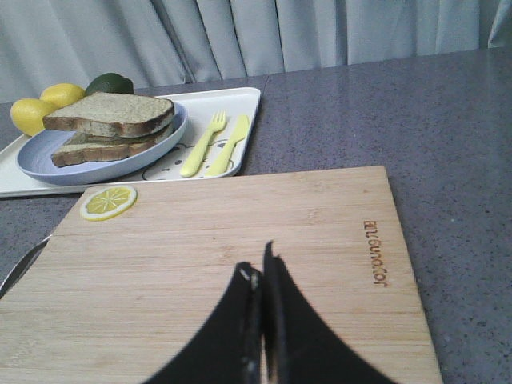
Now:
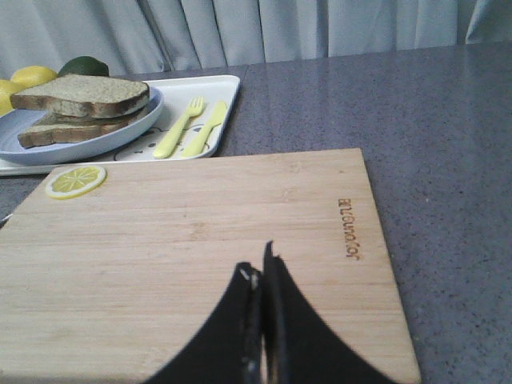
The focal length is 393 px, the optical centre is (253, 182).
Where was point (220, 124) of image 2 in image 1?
[243, 139]
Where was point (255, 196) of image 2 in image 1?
[281, 218]
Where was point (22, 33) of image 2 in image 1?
[48, 49]
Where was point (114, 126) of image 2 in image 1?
[142, 145]
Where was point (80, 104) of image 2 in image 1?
[109, 125]
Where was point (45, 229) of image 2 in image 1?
[82, 252]
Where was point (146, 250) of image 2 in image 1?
[179, 274]
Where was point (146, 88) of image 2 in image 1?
[171, 105]
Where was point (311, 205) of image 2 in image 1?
[337, 227]
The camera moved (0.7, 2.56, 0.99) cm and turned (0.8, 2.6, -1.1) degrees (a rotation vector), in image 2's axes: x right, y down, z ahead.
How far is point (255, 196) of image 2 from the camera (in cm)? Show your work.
Same point in image 1: (281, 218)
Lens distortion: small
With the camera's turn undone = (281, 218) rotated by (-0.8, -2.6, 1.1) degrees = (262, 224)
Shift in y = 224 − 196 = 28 px
Pixels from centre = 224 − 182 = 42 px
Depth = (focal length × move down − pixels from centre × move ahead) / shift = (393 × 2.56 − 42 × 0.99) / 28 = (1006.08 − 41.58) / 28 = 964.5 / 28 = 34.4 cm
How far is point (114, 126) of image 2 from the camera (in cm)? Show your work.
Same point in image 1: (142, 145)
Lens distortion: small
With the camera's turn undone = (142, 145) rotated by (-0.8, -2.6, 1.1) degrees = (123, 148)
Shift in y = 148 − 126 = 22 px
Pixels from centre = 148 − 182 = -34 px
Depth = (focal length × move down − pixels from centre × move ahead) / shift = (393 × 2.56 − (-34) × 0.99) / 22 = (1006.08 − (-33.66)) / 22 = 1039.74 / 22 = 47.3 cm
